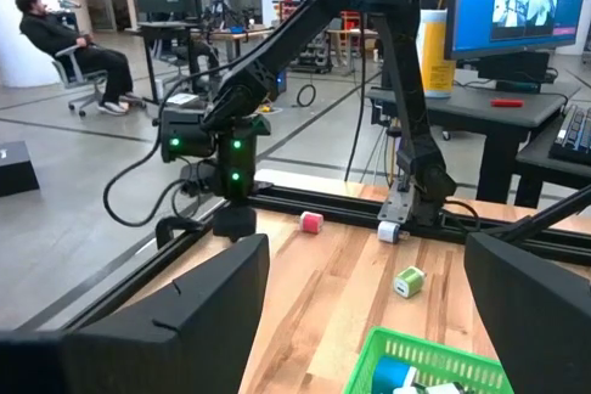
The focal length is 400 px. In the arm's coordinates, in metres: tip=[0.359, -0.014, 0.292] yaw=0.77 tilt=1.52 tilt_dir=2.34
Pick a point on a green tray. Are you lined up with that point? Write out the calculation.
Green tray: at (428, 364)
Going straight down, the gripper lands: below the image
Offset right in the image ≈ 0.092 m
Offset up in the image ≈ 0.205 m
Image right, in the arm's axes = (cos(yaw), sin(yaw)) = (cos(0.77), sin(0.77)) = (0.718, 0.696)
Image up, in the arm's axes = (-sin(yaw), cos(yaw)) = (-0.696, 0.718)
Move = offset right × image right + offset up × image up = 0.092 × (0.718, 0.696) + 0.205 × (-0.696, 0.718) = (-0.077, 0.211) m
Goal = tip + move = (0.359, -0.014) + (-0.077, 0.211) = (0.282, 0.197) m
Distance to move = √((-0.077)² + 0.211²) = 0.225 m
Lined up (within 0.02 m)? 0.225 ≥ 0.02, so no
